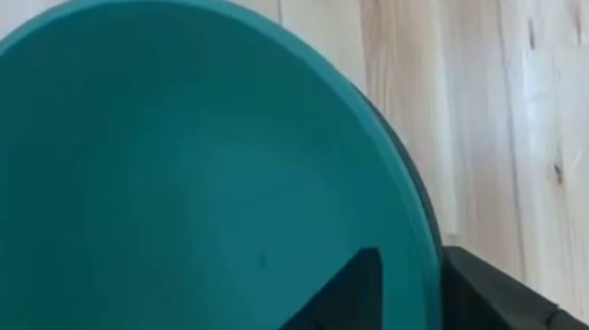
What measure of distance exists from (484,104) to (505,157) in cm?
3.2

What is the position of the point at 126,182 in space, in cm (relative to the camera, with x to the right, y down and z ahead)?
(-5.3, 0.6, 17.0)

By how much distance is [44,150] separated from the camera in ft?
0.526

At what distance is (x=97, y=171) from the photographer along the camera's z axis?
0.168 m

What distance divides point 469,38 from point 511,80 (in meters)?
0.033

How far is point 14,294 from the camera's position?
0.163m

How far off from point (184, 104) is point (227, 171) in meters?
0.024

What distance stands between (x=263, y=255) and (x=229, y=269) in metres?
0.013

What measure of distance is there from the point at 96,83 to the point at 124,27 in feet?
0.076

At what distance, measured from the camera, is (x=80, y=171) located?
0.167 m

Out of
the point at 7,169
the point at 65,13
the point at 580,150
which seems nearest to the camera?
the point at 65,13

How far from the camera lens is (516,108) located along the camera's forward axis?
0.269 meters

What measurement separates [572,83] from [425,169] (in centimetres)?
9.5

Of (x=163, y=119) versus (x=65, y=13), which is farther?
(x=163, y=119)

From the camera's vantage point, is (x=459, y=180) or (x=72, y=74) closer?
(x=72, y=74)

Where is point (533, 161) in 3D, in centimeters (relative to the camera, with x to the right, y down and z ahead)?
(13.3, -0.2, 26.8)

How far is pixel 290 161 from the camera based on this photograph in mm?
157

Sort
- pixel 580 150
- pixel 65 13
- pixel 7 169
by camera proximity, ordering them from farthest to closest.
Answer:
pixel 580 150
pixel 7 169
pixel 65 13

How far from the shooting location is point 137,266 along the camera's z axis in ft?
0.566

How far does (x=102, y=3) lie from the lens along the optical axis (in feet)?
0.425

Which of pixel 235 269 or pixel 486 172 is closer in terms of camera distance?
pixel 235 269

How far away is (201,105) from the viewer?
0.157 meters

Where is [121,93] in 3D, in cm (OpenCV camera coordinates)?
(-4.9, -2.1, 15.5)
